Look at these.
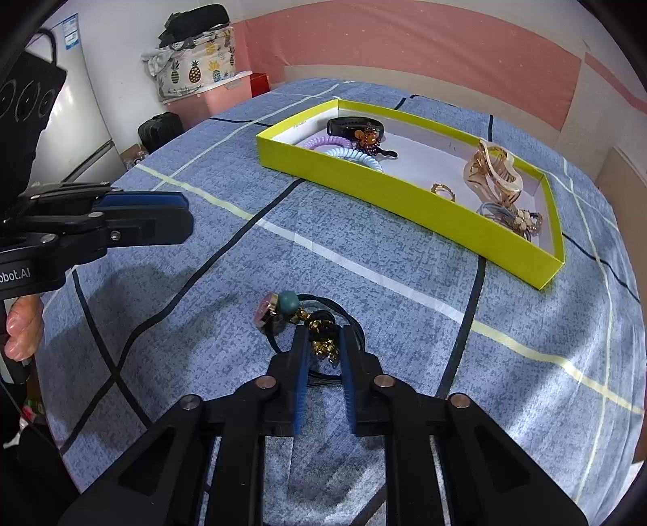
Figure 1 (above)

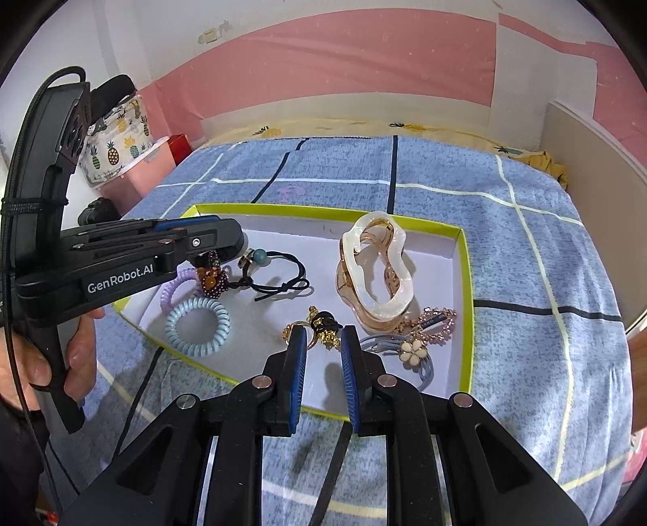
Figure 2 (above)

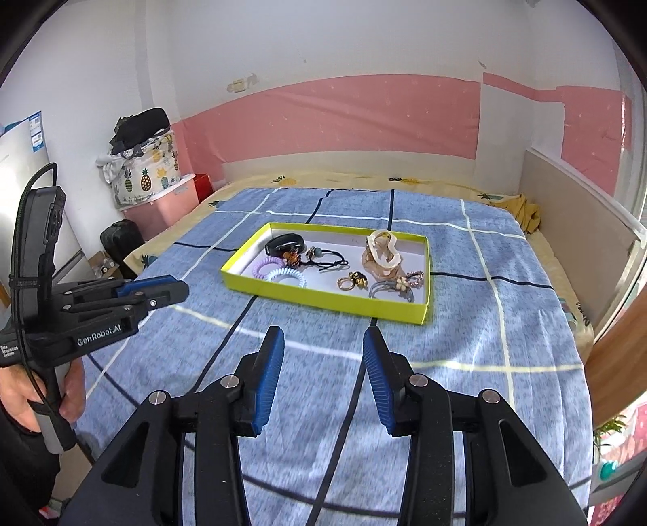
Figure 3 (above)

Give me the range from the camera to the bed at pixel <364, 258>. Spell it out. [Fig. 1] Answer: Sixteen centimetres
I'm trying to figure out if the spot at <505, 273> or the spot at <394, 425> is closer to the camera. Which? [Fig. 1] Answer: The spot at <394, 425>
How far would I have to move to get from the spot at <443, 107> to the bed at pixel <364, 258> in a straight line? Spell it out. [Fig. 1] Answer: Thirty-eight centimetres
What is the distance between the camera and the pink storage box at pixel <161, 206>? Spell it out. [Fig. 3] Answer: One hundred twenty-two centimetres
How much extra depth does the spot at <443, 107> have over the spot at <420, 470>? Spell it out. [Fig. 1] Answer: Twenty-nine centimetres
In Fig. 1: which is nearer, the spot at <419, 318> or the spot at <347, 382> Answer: The spot at <347, 382>
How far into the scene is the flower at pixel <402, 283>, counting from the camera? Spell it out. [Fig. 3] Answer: Thirty centimetres
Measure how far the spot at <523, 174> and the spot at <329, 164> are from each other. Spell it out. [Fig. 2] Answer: Thirty centimetres
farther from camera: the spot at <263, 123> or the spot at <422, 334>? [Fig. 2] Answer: The spot at <263, 123>
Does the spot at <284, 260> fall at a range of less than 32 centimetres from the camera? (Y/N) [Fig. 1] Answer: Y
